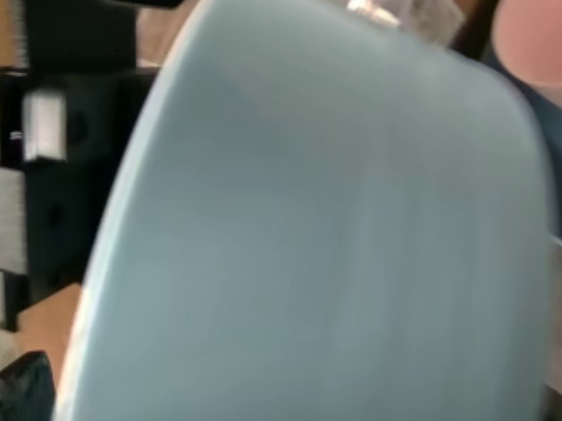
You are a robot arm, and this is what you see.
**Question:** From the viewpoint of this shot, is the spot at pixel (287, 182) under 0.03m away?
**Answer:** No

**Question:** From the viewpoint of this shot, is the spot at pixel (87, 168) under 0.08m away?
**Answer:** No

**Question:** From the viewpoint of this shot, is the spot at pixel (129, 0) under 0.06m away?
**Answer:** No

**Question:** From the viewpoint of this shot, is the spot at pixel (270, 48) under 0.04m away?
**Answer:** No

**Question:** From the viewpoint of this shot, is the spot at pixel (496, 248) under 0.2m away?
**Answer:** Yes

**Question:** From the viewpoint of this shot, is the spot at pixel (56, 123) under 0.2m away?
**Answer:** Yes

